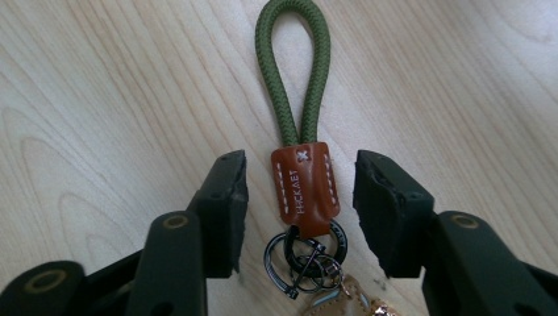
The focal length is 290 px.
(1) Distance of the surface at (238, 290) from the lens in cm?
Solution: 12.7
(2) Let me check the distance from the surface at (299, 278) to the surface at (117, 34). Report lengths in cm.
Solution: 13.3
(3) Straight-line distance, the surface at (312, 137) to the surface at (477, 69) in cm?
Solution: 8.5
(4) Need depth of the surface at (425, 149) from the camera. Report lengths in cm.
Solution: 13.1
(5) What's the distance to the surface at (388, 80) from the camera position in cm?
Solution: 13.0
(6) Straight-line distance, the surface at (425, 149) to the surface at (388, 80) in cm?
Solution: 3.6
